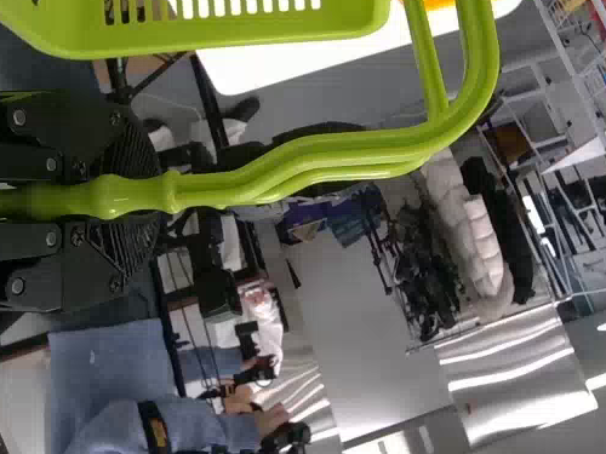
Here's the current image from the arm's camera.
(1) Which is further off, pixel <269, 303> or pixel <87, 328>?
Solution: pixel <269, 303>
(2) Could you estimate how far pixel <280, 398> is from the camera? In m, please.
Solution: 3.69
(3) Could you check if pixel <336, 277> is closer to the camera than 7 meters?
Solution: yep
(4) How far is pixel <165, 120> from where the picture was taken? In m, please.
Solution: 2.34
(5) Please compute the straight-line distance between pixel <449, 220> and pixel <87, 328>. In m, please.
Solution: 2.75
(6) Along the viewing direction, how far away is pixel <354, 86>? In m, please.
Solution: 2.64
(7) If you measured straight from pixel <165, 120> to pixel <280, 398> with a ruler, what would you get? In m, please.
Solution: 2.33
